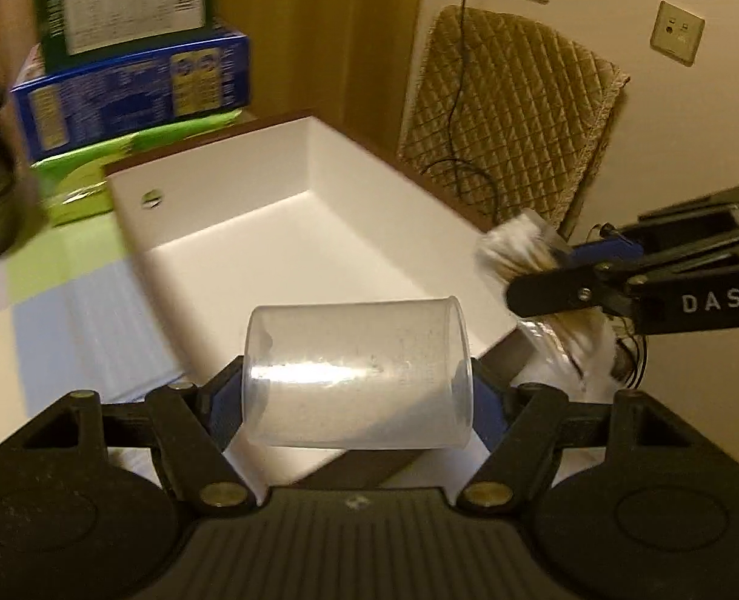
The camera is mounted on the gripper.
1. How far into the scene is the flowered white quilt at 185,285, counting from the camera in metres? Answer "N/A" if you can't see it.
N/A
2. The white rectangular box at 305,210 to the spot at 628,80, how far in metres? Answer "N/A" if you can't see it.
0.589
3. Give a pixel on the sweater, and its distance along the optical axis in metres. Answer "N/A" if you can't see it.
N/A
4. Point to the pastel checkered tablecloth, then give the depth in metres. Answer "N/A" if you can't see it.
33,319, 0.367 m
